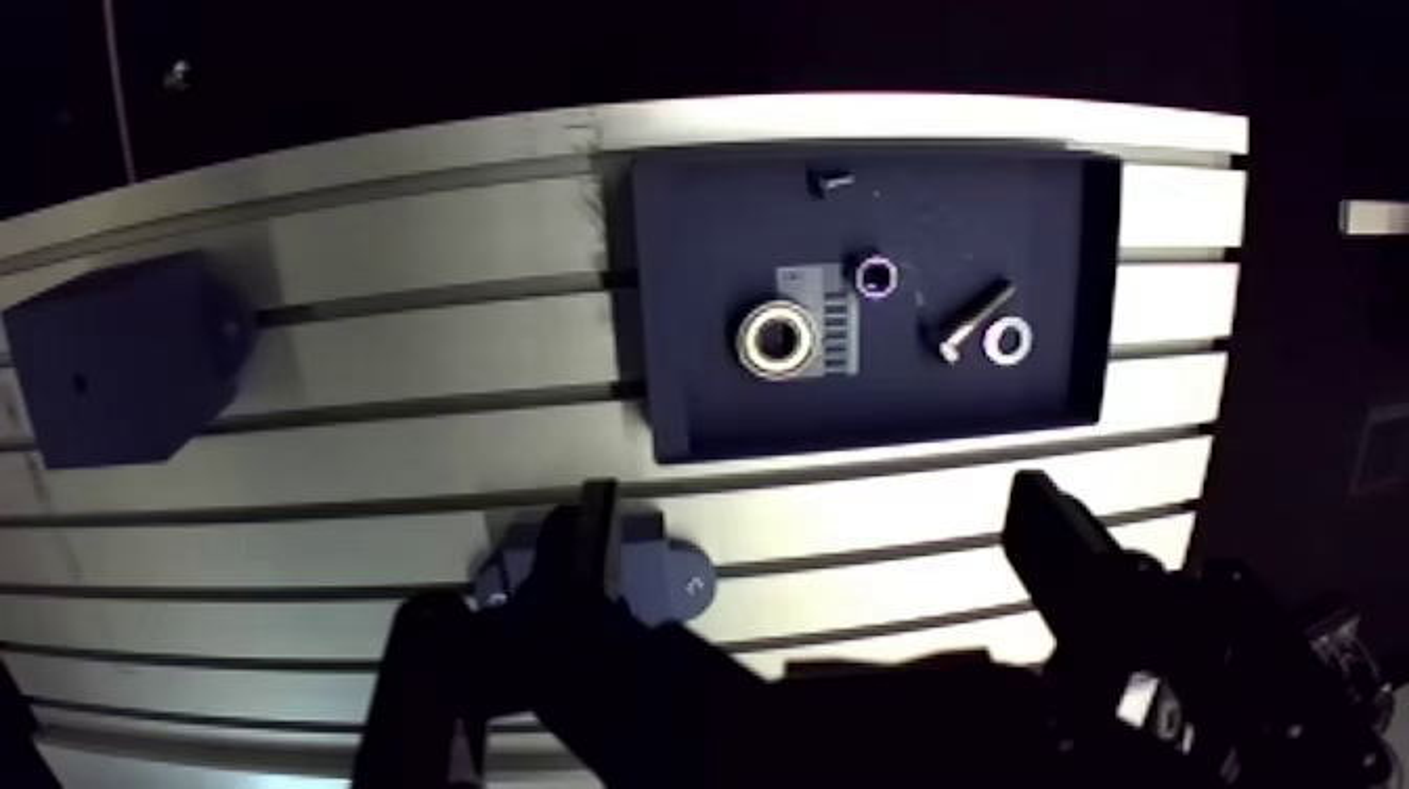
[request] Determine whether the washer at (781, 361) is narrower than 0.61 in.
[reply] No
